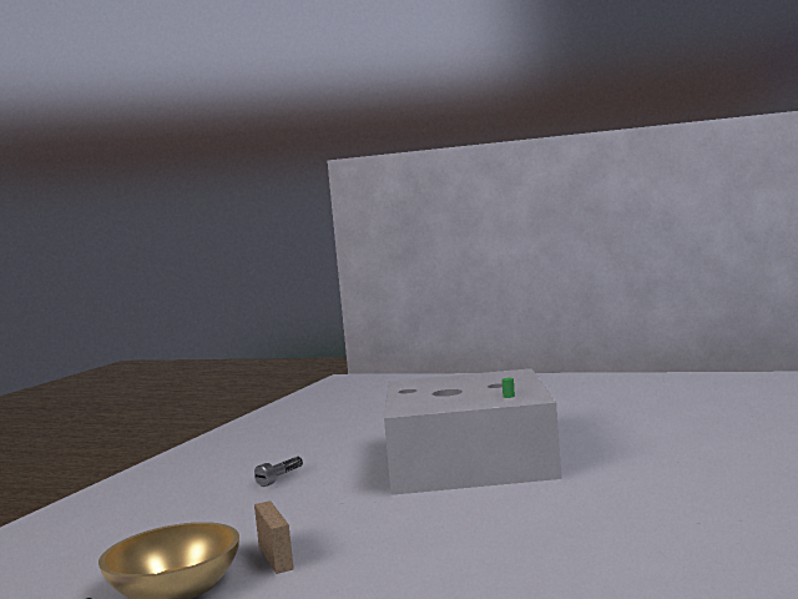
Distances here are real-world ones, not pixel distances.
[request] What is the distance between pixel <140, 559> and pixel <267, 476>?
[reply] 208 millimeters
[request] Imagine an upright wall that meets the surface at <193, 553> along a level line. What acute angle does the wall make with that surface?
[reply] 40 degrees
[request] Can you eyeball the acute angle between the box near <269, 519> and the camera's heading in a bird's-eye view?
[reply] 20 degrees
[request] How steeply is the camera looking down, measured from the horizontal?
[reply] 6 degrees
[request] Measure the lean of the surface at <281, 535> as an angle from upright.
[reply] 0 degrees
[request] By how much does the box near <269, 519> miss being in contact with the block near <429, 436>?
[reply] 136 millimeters
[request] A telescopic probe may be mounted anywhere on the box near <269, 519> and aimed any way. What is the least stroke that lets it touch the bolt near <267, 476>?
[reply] 154 millimeters
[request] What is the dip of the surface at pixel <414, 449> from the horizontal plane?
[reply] 90 degrees
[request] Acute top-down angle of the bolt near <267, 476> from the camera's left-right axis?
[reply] 50 degrees
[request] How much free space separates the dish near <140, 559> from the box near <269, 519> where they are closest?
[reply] 21 millimeters
